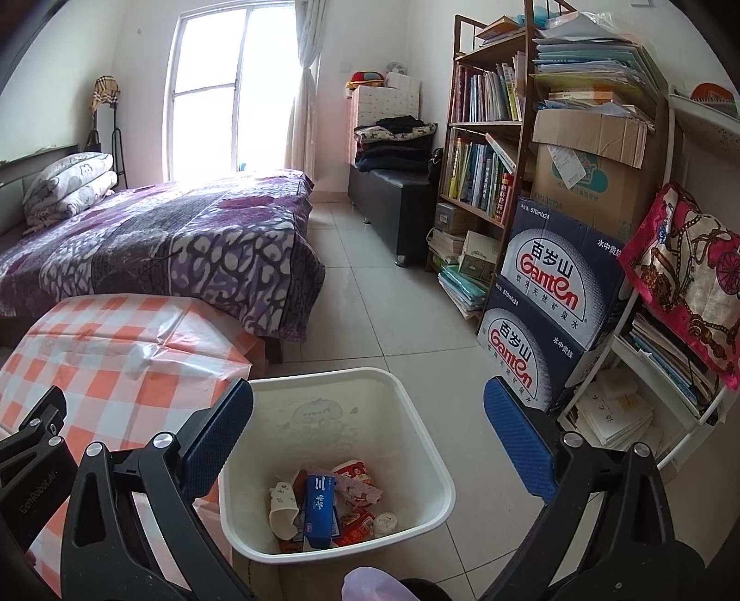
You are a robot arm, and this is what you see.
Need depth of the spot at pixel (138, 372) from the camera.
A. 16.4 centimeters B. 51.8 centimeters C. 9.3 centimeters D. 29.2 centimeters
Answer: D.
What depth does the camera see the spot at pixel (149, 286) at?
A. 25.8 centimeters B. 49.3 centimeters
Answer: B.
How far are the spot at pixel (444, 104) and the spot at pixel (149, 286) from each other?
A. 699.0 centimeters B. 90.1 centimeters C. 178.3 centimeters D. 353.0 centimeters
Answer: C.
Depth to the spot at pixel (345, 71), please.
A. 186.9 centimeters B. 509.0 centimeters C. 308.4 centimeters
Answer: A.
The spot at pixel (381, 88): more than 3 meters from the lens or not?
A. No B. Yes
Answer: A.
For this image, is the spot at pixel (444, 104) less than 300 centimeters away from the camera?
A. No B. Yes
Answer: B.
